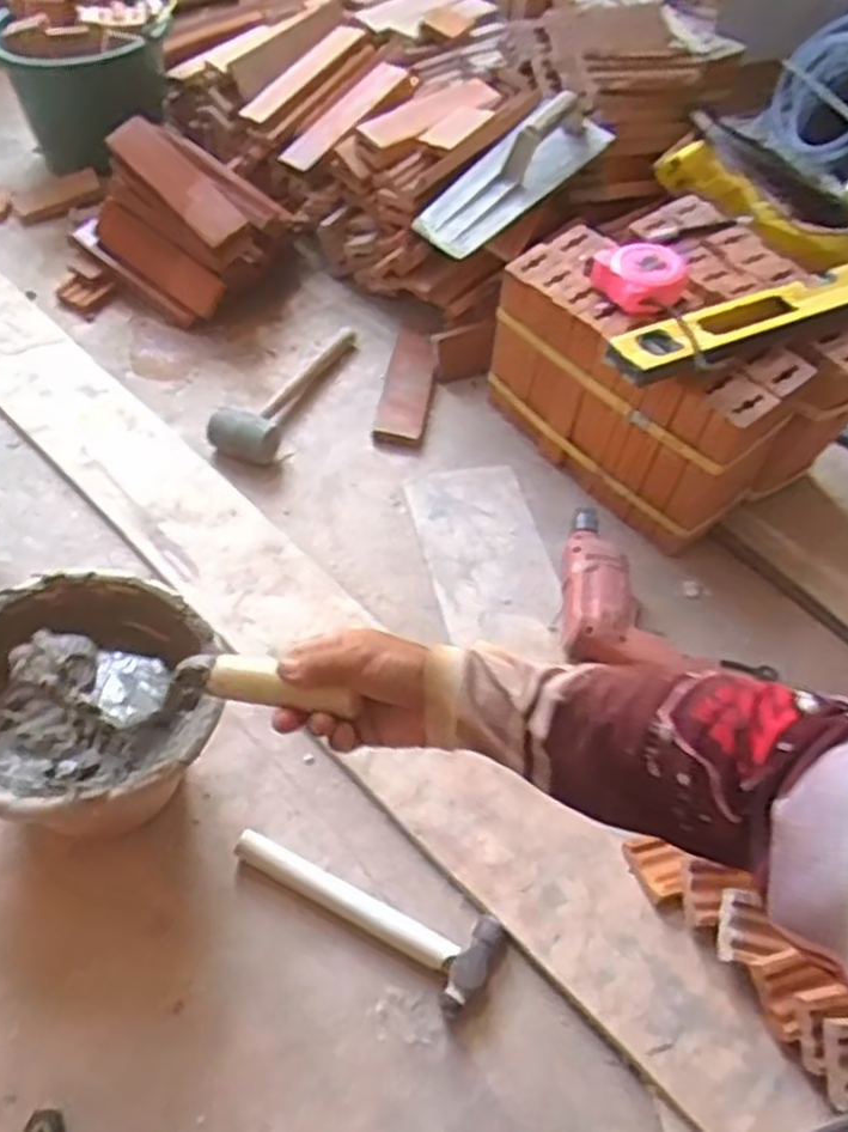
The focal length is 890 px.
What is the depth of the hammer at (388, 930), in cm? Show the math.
Edges: (246, 829), (477, 994)
Real span across the line of sight: about 26.1 cm
Span in the image = sqrt((477 - 246)^2 + (994 - 829)^2) = 284 px
Depth = focal length * real span / span in the image = 890 * 26.1 / 284 = 81.8 cm
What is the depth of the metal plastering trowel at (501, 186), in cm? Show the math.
Edges: (432, 246), (586, 115)
Real span across the line of sight: about 26.3 cm
Span in the image = sqrt((586 - 432)^2 + (246 - 115)^2) = 202 px
Depth = focal length * real span / span in the image = 890 * 26.3 / 202 = 115.9 cm
